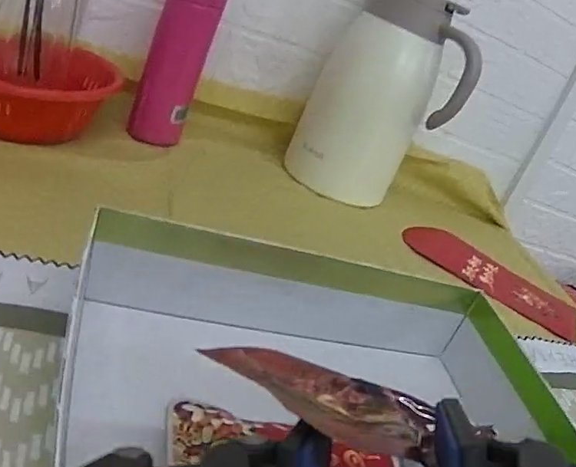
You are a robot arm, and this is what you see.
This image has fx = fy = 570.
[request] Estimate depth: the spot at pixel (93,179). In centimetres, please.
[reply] 49.7 centimetres, roughly.
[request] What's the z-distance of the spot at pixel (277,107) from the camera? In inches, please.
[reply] Looks like 27.8 inches.
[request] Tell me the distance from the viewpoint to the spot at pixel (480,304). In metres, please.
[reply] Close to 0.404 metres.
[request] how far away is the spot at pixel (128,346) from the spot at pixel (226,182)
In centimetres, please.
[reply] It's about 29.0 centimetres.
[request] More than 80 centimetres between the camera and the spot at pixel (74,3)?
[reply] No
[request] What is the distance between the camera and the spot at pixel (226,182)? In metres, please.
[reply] The camera is 0.595 metres from the spot at pixel (226,182).
